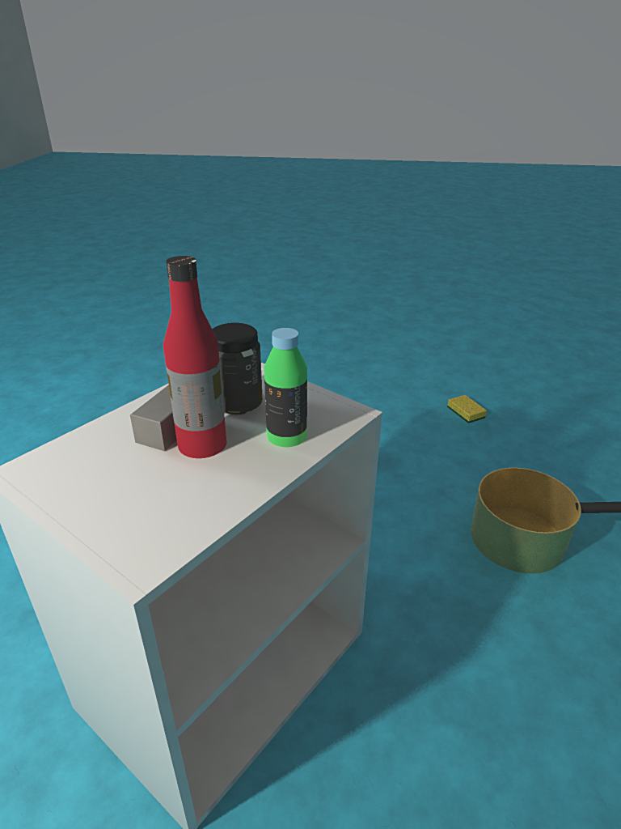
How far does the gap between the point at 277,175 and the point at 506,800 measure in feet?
14.646

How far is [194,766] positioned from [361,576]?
0.367 m

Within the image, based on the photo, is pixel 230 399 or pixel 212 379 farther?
pixel 230 399

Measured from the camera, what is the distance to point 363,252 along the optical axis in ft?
9.479

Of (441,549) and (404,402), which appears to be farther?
(404,402)

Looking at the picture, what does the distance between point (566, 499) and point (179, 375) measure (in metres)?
0.922

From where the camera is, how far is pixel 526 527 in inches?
49.37

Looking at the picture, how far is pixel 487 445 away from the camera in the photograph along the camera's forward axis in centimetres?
151.4

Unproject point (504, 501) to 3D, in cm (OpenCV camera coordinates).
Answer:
(44.0, 19.8, 129.8)

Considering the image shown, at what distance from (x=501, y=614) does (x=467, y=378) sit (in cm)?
90.5

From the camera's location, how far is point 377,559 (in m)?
1.179

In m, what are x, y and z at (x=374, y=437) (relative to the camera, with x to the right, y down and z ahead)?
(0.088, 0.032, 0.782)

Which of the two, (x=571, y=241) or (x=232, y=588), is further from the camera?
(x=571, y=241)

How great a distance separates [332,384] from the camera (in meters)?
1.773

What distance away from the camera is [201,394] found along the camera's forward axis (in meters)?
0.638

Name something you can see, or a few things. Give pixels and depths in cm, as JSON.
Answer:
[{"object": "pot", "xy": [527, 511], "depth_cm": 129.7}]

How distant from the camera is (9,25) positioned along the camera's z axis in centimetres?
459.9

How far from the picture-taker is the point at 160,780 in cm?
73.5
